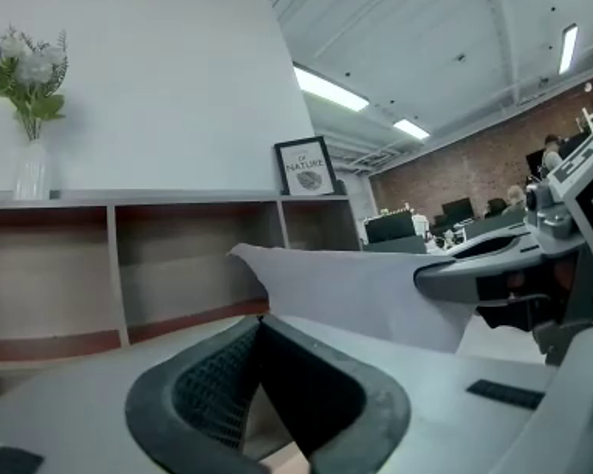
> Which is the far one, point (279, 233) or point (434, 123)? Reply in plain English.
The farther one is point (434, 123).
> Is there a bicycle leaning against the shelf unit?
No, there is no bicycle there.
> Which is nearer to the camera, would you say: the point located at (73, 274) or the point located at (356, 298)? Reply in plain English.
The nearer one is the point located at (356, 298).
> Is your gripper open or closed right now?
My gripper looks open.
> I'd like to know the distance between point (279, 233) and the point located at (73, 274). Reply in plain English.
Somewhere around 41 centimetres.
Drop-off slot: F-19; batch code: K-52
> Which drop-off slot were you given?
The drop-off slot is F-19.
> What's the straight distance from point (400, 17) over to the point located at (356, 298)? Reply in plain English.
About 270 centimetres.
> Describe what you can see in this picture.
I see my gripper in front of a shelf unit with a vase of flowers and a framed print on top, a pale cloth being held up by another gripper, and an office area with a brick wall behind.
